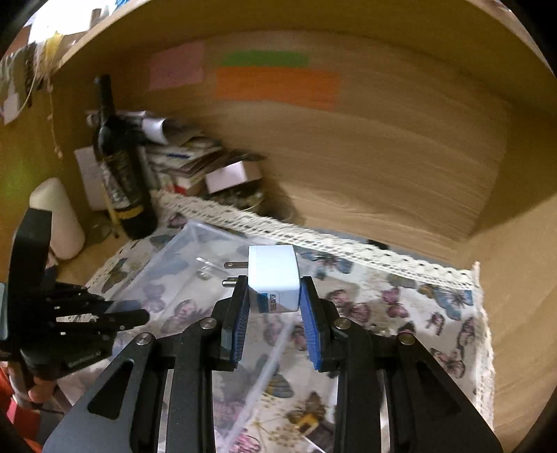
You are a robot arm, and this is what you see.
Question: Where in the image do you see the white travel adapter plug, and how far from the camera (in cm)?
Answer: <272, 275>, 11.6 cm

Question: Report the depth value at the spot at <419, 216>. Answer in cm.
Answer: 32.3 cm

Question: Compute the depth of the spot at <264, 240> in camera coordinates. Answer in cm.
Answer: 33.7 cm

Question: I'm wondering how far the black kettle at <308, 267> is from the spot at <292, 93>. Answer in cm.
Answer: black kettle not visible

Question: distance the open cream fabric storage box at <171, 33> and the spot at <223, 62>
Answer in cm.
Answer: can't see any open cream fabric storage box

Question: I want to know how far the box at <181, 264> is from the camera. Answer in cm.
Answer: 29.2 cm

